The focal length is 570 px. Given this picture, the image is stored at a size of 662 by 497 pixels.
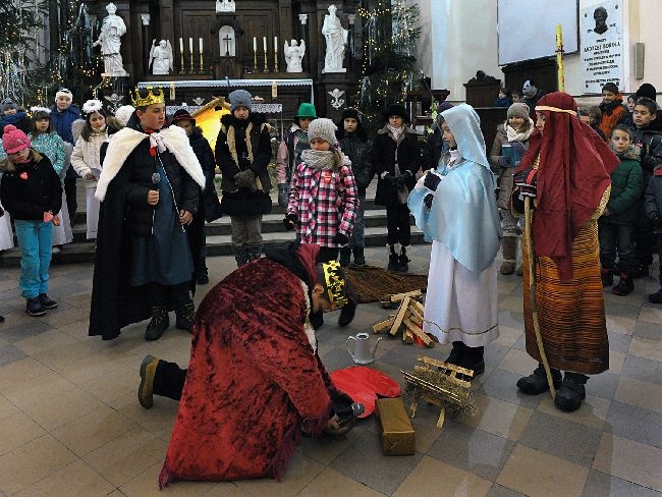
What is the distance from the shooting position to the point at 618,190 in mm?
5441

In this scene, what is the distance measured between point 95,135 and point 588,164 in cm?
543

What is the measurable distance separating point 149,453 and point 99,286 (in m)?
1.66

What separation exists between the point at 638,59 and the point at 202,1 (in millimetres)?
9784

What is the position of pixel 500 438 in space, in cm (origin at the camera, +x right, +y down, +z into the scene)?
(91, 102, 305)

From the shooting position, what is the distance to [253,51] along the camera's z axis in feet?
46.0

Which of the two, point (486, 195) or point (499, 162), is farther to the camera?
point (499, 162)

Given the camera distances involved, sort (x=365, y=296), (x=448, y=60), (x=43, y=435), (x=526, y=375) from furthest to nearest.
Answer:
(x=448, y=60) > (x=365, y=296) > (x=526, y=375) > (x=43, y=435)

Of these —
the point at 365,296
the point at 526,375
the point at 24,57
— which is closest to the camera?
the point at 526,375

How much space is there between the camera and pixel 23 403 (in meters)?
3.60

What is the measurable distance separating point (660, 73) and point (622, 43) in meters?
0.94

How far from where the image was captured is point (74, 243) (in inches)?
299

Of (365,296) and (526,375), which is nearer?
(526,375)

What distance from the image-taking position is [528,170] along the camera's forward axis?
3.38 metres

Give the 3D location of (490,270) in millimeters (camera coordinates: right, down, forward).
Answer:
(997, 137, 3564)

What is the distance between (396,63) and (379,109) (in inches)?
63.1

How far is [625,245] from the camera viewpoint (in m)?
5.50

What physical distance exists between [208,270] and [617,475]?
197 inches

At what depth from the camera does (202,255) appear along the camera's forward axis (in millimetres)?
5836

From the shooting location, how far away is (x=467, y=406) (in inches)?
124

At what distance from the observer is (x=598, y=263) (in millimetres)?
3256

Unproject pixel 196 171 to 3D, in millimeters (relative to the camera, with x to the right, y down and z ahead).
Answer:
(-1077, -614, 4547)
